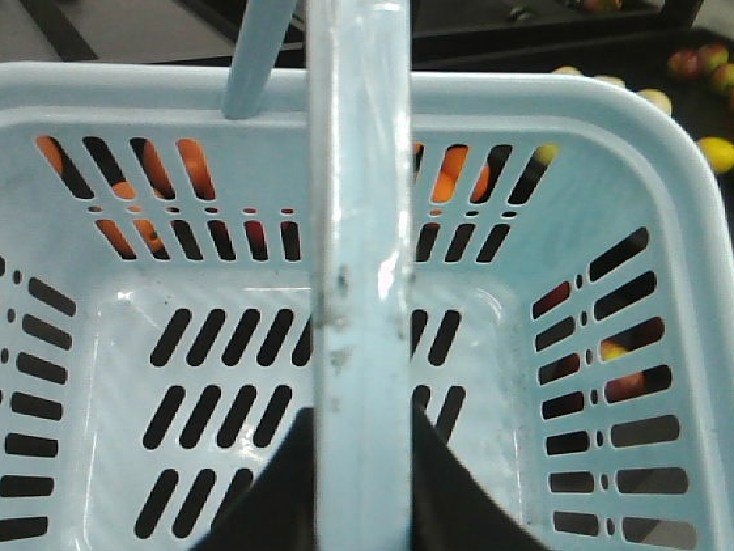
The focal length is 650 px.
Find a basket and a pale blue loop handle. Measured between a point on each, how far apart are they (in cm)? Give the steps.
Basket: pixel (134, 373), depth ≈ 32.6 cm
Pale blue loop handle: pixel (264, 25), depth ≈ 17.3 cm
Difference across the image ≈ 14.4 cm
Depth difference = 32.6 − 17.3 = 15.3 cm
Total distance = √(difference across the image² + depth difference²) = √(14.4² + 15.3²) = 21.0 cm
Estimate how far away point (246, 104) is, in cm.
21.5
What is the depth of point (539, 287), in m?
0.326
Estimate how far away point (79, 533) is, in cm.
30.1
